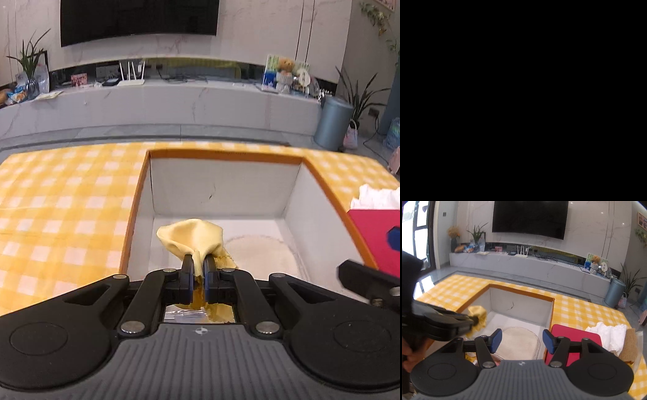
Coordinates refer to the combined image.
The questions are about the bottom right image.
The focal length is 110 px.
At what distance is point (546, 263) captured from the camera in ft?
5.103

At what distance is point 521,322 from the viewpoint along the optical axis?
0.378 metres

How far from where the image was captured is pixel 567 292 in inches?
58.57

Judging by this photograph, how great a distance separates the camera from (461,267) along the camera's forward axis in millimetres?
2003

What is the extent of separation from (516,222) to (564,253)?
2.951 feet

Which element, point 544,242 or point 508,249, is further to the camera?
point 508,249

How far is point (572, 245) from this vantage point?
4.918 feet

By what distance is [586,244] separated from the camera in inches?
55.34

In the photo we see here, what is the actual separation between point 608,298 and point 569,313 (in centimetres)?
138.8

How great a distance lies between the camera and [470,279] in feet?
2.070

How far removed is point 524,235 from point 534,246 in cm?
25.4

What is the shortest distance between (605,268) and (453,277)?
196.8cm

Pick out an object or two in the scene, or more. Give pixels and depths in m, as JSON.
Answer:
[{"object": "white crumpled cloth", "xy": [607, 337], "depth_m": 0.259}]

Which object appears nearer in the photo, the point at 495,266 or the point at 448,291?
the point at 448,291

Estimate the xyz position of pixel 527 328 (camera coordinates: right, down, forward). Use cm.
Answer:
(1.4, 7.5, 35.8)

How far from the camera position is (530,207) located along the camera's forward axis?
1.254 m

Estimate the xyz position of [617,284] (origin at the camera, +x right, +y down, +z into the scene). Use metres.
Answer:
(1.295, -0.266, 1.162)

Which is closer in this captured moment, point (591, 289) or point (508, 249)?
point (591, 289)
